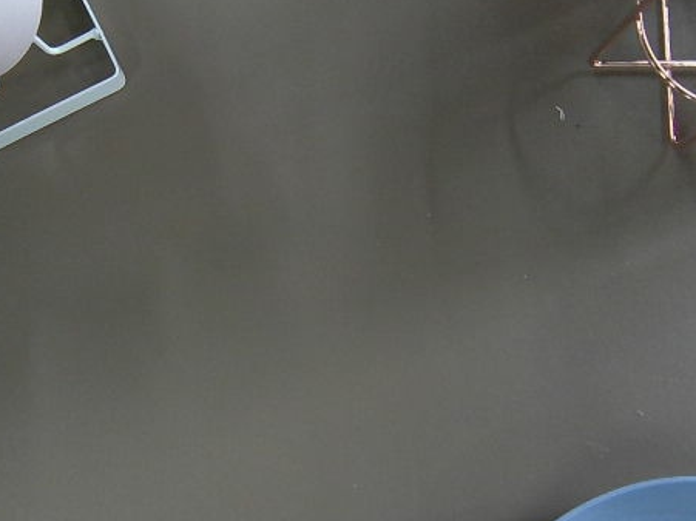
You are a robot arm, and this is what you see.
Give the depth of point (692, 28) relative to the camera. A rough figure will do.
approx. 40 cm
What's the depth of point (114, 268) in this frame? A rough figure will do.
approx. 36 cm
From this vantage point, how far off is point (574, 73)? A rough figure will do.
approx. 39 cm
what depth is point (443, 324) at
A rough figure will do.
approx. 37 cm
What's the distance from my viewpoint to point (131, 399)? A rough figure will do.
approx. 35 cm
